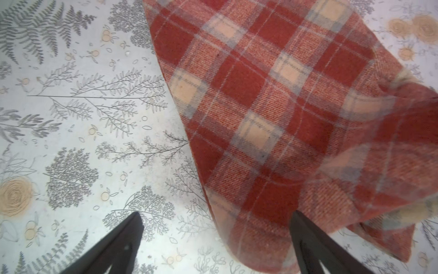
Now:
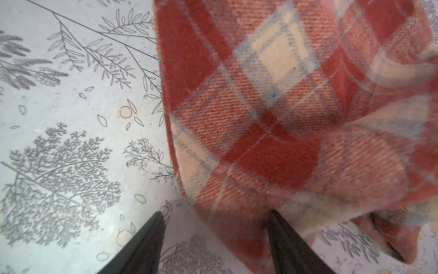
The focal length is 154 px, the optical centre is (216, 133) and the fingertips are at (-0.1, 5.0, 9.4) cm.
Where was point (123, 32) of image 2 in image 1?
[82, 91]
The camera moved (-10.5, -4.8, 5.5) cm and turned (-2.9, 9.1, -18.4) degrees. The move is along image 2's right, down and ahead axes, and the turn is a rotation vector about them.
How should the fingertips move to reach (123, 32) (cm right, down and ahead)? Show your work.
In image 1: (82, 91)
Lens distortion: small
With the camera's turn undone = (82, 91) rotated by (2.9, -9.1, 18.4) degrees = (55, 22)
Shift in x = 55 - 123 = -68 px
Pixels from centre = 55 - 216 = -161 px
Depth = (focal length * move right - pixels from centre * move ahead) / shift = (154 * (-10.5) - (-161) * 5.5) / (-68) = (-1617 - (-885.5)) / (-68) = -731.5 / (-68) = 10.8 cm
Right of the camera ≈ -6.5 cm
Down from the camera ≈ -6.6 cm
From the fingertips = (right, down, depth) - fingertips = (-6.5, -6.6, 10.8) - (-0.1, 5.0, 9.4) = (-6.4, -11.6, 1.4) cm
If I closed now, would that point be between the fingertips? no
